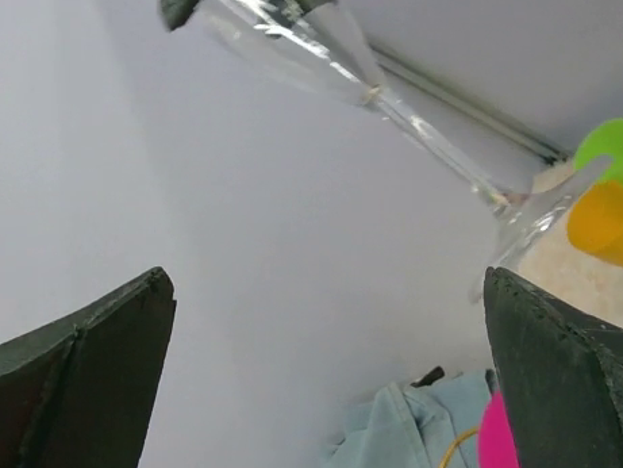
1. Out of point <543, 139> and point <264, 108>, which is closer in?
Point <264, 108>
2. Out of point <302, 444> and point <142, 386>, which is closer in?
Point <142, 386>
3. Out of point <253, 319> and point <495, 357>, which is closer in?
Point <495, 357>
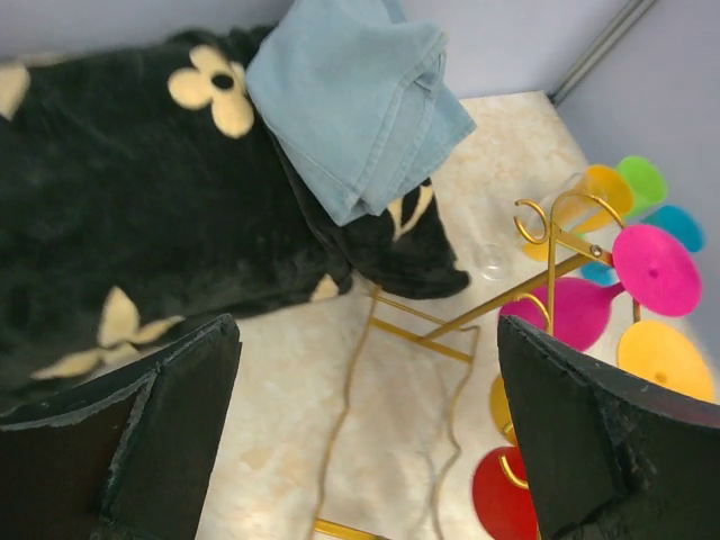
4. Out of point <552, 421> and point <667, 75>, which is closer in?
Point <552, 421>
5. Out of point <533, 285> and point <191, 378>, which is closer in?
Point <191, 378>
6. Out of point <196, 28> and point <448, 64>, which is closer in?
Point <196, 28>
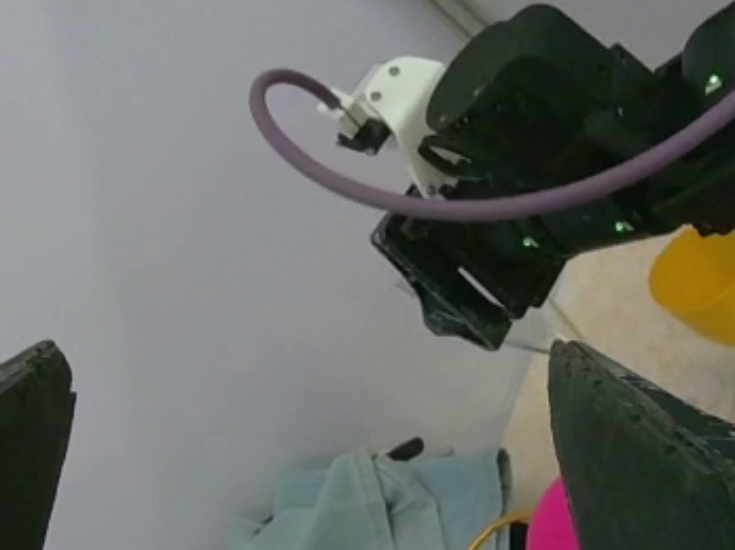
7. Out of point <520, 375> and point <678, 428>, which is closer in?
Point <678, 428>
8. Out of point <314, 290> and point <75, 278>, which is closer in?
Point <75, 278>
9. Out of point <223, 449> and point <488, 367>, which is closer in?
Point <223, 449>
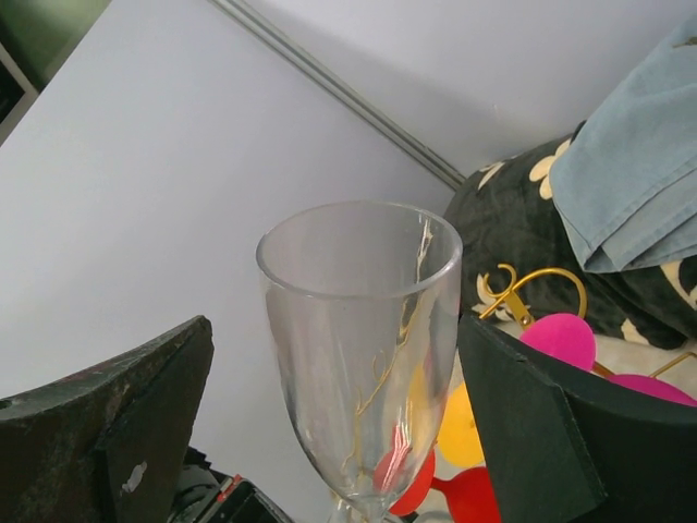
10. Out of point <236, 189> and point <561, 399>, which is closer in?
Point <561, 399>
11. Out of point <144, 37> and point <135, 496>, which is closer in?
Point <135, 496>
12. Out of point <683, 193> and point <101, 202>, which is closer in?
Point <683, 193>
